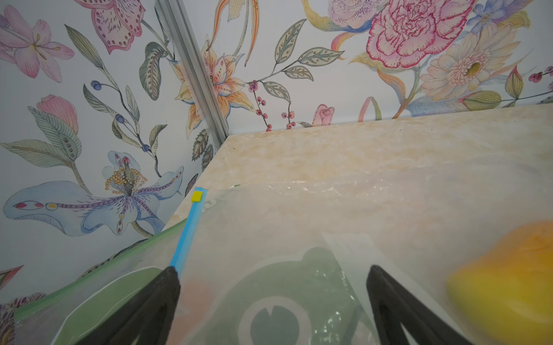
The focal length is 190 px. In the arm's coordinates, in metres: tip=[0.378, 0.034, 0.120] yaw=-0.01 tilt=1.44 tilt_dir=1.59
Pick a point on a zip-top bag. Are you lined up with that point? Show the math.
Zip-top bag: at (270, 227)
Spot straight below the gripper: below the image
Error right in the image ≈ -0.026 m
Error up in the image ≈ 0.119 m
Image right, in the arm's axes = (cos(yaw), sin(yaw)) = (cos(-0.01), sin(-0.01)) = (1.000, -0.010)
Image up, in the arm's axes = (-sin(yaw), cos(yaw)) = (0.010, 1.000)
Move = error right * image right + error up * image up = -0.026 * (1.000, -0.010) + 0.119 * (0.010, 1.000) = (-0.025, 0.119) m
Goal = tip + move = (0.378, 0.034) + (-0.025, 0.119) = (0.353, 0.153) m
Length of the move = sqrt((-0.025)^2 + 0.119^2) = 0.122 m
Lined up (within 0.02 m)? 0.122 >= 0.02, so no
